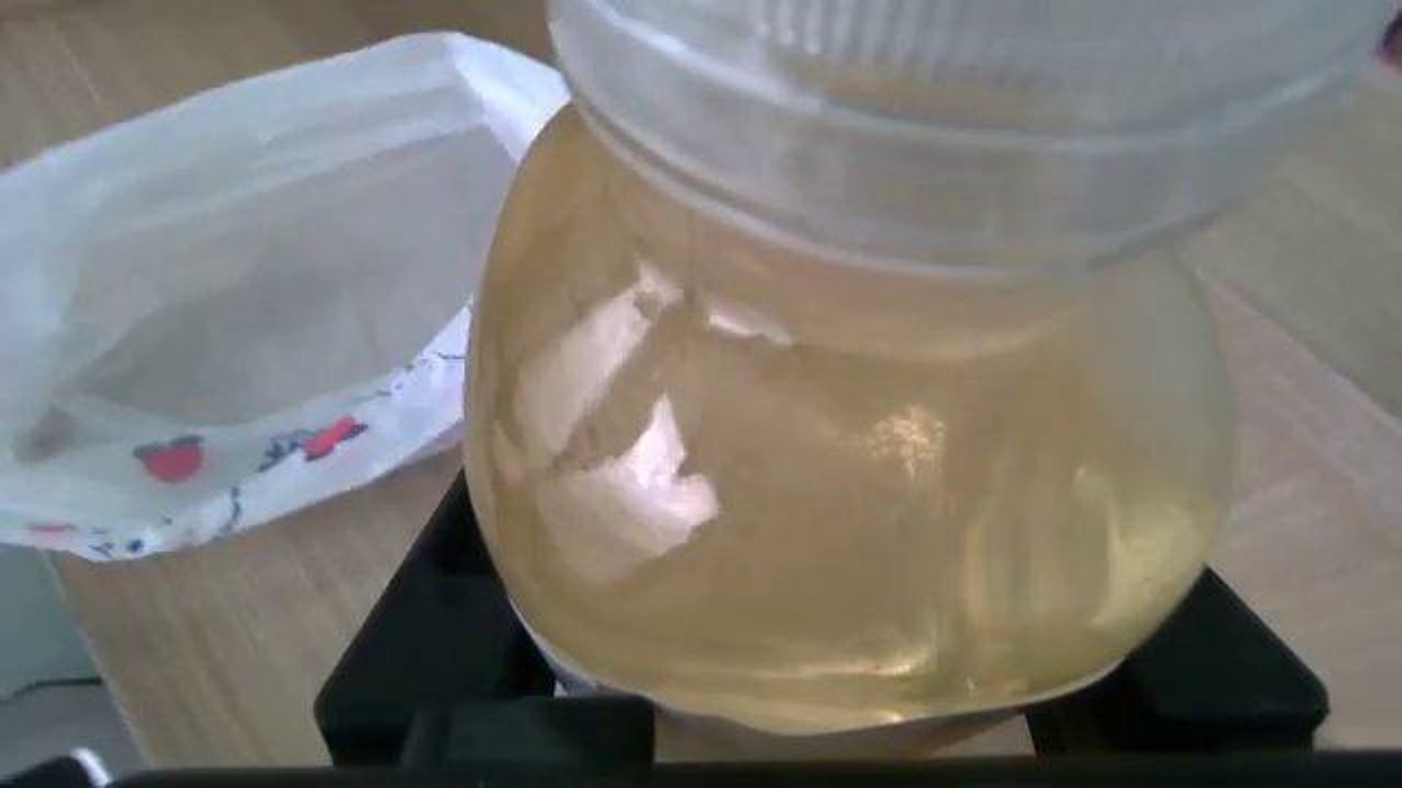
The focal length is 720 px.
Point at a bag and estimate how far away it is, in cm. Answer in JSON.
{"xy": [246, 239], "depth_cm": 39.7}
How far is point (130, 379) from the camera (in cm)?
37.3
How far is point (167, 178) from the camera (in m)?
0.351
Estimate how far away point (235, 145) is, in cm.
36.1
